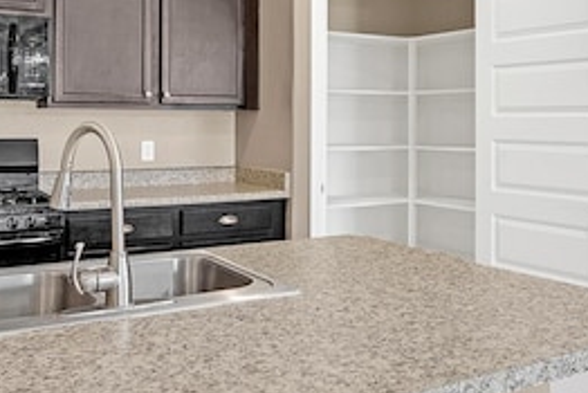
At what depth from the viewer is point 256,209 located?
404cm

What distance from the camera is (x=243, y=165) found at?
4.51m

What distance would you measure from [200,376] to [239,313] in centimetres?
34

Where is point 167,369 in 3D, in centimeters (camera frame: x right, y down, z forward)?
(-19, 26, 114)

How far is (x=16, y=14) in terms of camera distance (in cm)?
367

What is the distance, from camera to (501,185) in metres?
3.55

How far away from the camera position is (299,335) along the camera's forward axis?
1.31 metres

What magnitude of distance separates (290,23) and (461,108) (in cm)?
131

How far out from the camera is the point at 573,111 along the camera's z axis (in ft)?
10.4

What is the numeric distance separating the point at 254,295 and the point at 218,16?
294 centimetres

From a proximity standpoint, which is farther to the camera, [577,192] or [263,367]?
[577,192]

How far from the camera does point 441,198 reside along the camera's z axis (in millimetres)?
4824

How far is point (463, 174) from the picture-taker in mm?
4675

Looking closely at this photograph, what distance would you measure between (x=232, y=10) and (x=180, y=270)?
2.60 m

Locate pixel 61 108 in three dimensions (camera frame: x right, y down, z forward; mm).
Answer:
(-1248, -477, 4058)

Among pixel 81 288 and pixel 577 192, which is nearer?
pixel 81 288

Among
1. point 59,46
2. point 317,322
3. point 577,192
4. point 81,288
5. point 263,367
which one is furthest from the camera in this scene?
point 59,46

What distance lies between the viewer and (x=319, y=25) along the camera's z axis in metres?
3.91

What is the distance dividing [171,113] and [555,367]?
3501 millimetres

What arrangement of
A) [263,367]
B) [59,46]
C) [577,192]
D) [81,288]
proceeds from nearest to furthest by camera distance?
1. [263,367]
2. [81,288]
3. [577,192]
4. [59,46]

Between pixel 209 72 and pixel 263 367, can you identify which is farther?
pixel 209 72

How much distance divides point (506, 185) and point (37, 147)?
2.42 metres

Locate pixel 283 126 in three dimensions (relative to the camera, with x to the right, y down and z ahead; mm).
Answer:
(-51, -383, 4070)
